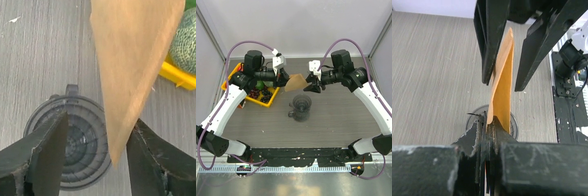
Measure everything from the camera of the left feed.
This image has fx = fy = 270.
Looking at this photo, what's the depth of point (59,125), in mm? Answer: about 126 mm
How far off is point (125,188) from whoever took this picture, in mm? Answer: about 466 mm
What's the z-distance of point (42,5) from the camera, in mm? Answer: about 521 mm
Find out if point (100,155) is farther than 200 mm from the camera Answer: yes
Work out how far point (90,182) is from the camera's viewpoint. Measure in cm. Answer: about 29.3 cm
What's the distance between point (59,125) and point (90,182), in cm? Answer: about 18.5 cm
